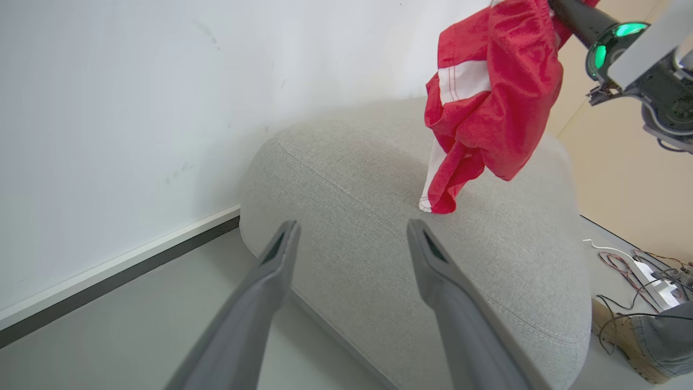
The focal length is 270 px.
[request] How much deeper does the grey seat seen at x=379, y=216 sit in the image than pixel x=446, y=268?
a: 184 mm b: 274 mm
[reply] b
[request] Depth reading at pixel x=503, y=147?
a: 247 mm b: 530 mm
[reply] a
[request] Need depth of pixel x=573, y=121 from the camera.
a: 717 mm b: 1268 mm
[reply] b
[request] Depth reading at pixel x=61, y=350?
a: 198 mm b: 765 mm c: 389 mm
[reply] c
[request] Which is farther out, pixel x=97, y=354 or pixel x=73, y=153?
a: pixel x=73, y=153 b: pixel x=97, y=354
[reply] b
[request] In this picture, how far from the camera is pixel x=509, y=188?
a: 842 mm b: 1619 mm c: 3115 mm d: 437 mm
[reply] d
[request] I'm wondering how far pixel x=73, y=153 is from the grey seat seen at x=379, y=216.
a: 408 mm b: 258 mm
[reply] a
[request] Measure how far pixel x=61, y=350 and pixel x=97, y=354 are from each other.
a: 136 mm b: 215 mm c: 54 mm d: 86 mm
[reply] c
